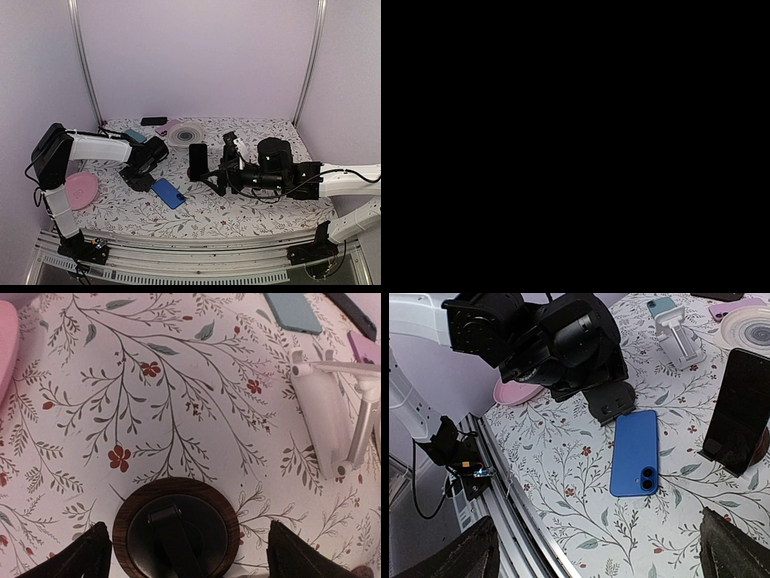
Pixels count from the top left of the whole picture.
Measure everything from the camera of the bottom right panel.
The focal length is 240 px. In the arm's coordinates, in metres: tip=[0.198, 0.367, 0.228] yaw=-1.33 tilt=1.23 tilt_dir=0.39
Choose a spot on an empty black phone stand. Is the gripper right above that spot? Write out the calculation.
Empty black phone stand: pixel (609, 401)
Where the gripper would land: (670, 563)
Gap right in the picture ≈ -0.053 m
Gap up in the picture ≈ 0.264 m
Picture right, in the arm's axes = (cos(yaw), sin(yaw)) = (cos(-1.33), sin(-1.33)) = (0.238, -0.971)
Picture up, in the arm's axes = (-sin(yaw), cos(yaw)) = (0.971, 0.238)
Move = gap right × picture right + gap up × picture up = -0.053 × (0.238, -0.971) + 0.264 × (0.971, 0.238) = (0.244, 0.114) m
New position = tip + move = (0.198, 0.367) + (0.244, 0.114) = (0.442, 0.481) m
Distance to move = √(0.244² + 0.114²) = 0.269 m
Lined up (within 0.02 m)? 0.269 ≥ 0.02, so no
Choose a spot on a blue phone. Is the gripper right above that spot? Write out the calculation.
Blue phone: pixel (636, 451)
Where the gripper would land: (670, 563)
Gap right in the picture ≈ -0.025 m
Gap up in the picture ≈ 0.169 m
Picture right, in the arm's axes = (cos(yaw), sin(yaw)) = (cos(-1.33), sin(-1.33)) = (0.238, -0.971)
Picture up, in the arm's axes = (-sin(yaw), cos(yaw)) = (0.971, 0.238)
Move = gap right × picture right + gap up × picture up = -0.025 × (0.238, -0.971) + 0.169 × (0.971, 0.238) = (0.158, 0.064) m
New position = tip + move = (0.198, 0.367) + (0.158, 0.064) = (0.356, 0.431) m
Distance to move = √(0.158² + 0.064²) = 0.170 m
Lined up (within 0.02 m)? 0.170 ≥ 0.02, so no
